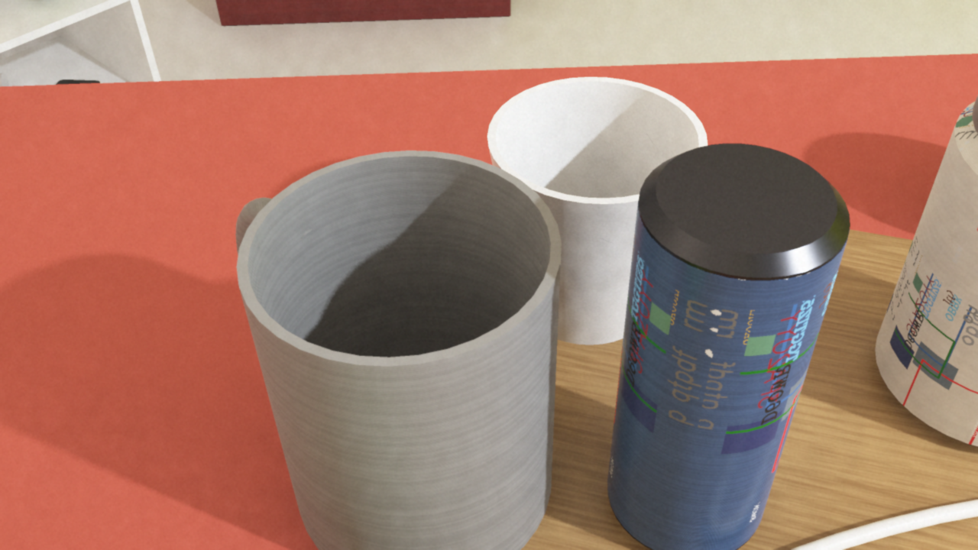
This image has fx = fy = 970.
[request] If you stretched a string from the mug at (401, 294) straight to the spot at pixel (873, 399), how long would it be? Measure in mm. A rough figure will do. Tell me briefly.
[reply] Around 183 mm, point to point.
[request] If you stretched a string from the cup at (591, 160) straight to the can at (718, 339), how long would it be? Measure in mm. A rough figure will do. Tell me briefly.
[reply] Around 170 mm, point to point.
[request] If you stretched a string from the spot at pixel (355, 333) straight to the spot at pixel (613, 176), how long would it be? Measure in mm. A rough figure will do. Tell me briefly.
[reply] Around 130 mm, point to point.
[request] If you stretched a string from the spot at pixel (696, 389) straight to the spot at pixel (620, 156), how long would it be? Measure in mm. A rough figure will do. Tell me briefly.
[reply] Around 158 mm, point to point.
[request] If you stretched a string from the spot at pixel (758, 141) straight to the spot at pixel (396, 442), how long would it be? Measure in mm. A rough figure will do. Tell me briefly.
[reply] Around 303 mm, point to point.
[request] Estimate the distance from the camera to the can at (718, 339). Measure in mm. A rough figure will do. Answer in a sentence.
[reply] It's about 246 mm away.
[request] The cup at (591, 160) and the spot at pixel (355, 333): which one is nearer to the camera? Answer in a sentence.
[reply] The spot at pixel (355, 333) is in front.
